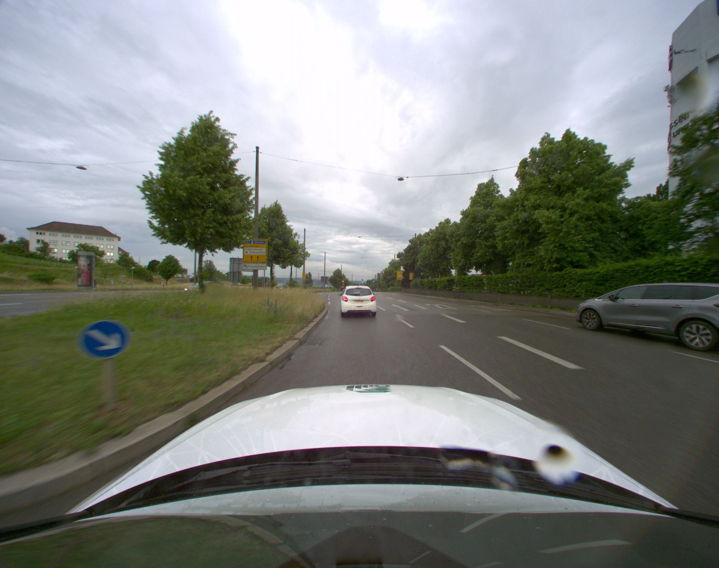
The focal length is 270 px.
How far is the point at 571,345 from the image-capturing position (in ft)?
21.7

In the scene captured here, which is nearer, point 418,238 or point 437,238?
point 437,238

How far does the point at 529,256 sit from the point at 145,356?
22.6 meters

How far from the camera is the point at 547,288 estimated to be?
18.4 metres

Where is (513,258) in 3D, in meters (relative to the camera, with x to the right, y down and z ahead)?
(13.11, -2.08, 23.69)

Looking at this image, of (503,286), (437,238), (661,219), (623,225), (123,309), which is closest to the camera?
(123,309)

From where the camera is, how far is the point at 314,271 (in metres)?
51.6

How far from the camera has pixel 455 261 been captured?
106ft

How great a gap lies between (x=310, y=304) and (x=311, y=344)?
676cm

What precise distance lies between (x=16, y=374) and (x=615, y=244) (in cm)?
2611

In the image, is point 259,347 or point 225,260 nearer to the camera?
point 259,347

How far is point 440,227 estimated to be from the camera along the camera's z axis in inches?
1562

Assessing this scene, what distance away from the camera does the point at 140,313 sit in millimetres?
9563

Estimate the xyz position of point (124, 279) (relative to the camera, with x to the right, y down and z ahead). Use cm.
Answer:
(-6245, -75, 7014)

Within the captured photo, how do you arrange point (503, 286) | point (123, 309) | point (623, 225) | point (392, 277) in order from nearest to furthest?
point (123, 309), point (623, 225), point (503, 286), point (392, 277)

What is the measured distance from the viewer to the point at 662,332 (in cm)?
719

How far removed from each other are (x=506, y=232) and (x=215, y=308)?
22804 millimetres

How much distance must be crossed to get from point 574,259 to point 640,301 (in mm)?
11080

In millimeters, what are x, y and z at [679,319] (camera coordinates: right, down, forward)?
(7987, 921, 6826)

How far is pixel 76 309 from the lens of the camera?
9.79 m

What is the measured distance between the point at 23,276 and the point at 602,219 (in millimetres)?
85011

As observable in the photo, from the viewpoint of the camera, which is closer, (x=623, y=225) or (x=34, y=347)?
(x=34, y=347)

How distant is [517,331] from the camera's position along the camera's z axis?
8.72 m
